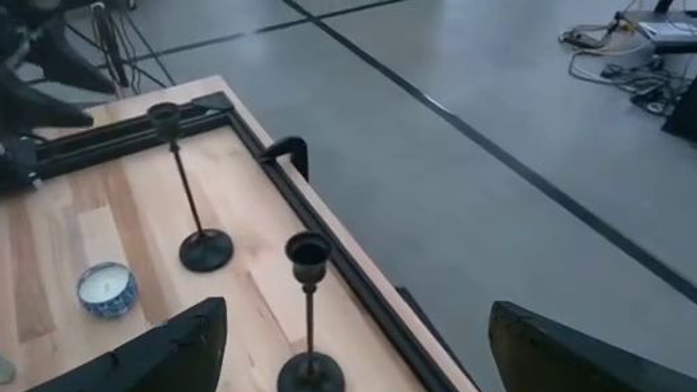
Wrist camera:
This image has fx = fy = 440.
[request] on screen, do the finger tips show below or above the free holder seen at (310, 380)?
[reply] In the shot, the finger tips are above the free holder seen at (310, 380).
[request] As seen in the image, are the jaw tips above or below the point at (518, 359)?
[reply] The jaw tips appear above the point at (518, 359) in the image.
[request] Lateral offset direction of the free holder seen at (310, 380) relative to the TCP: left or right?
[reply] Pretty sure it's left.
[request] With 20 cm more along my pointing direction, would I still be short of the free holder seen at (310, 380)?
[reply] yes
